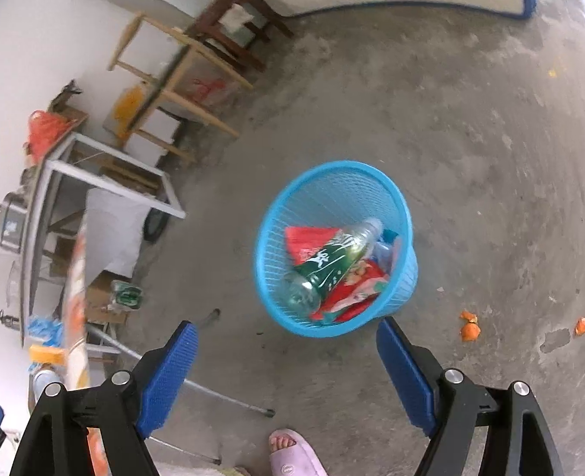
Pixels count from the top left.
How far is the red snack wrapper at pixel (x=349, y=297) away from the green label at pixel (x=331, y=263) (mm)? Straight line: 57 mm.
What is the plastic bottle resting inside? a blue basket
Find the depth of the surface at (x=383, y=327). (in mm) The surface at (x=383, y=327) sits about 100 mm away.
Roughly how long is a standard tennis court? A standard tennis court is about 23.8 metres long.
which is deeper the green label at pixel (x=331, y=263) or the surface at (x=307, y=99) The surface at (x=307, y=99) is the farther one.
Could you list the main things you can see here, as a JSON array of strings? ["blue basket", "plastic bottle", "red wrappers", "pink slipper", "wooden chair", "metal-framed table", "gripper fingers"]
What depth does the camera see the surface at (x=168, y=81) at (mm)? I'd say 785 mm.
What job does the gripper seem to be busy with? picking up or dropping off rubbish
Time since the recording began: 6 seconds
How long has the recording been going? 6 seconds
